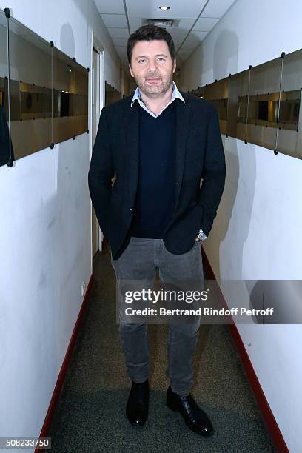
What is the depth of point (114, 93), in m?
5.70
